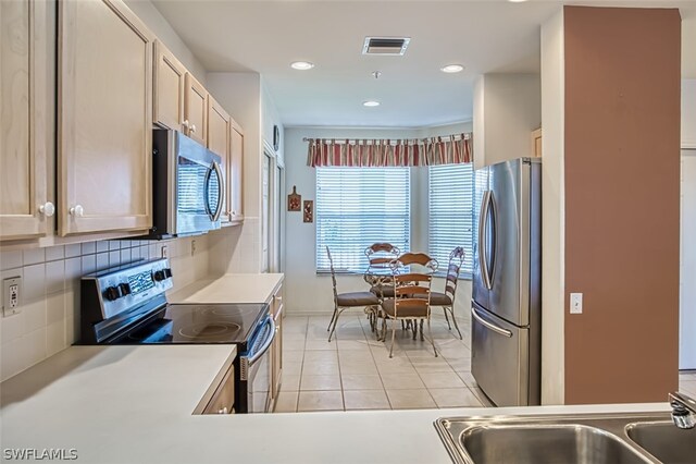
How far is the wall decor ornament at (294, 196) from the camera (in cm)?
619.1
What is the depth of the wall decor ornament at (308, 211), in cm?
623.4
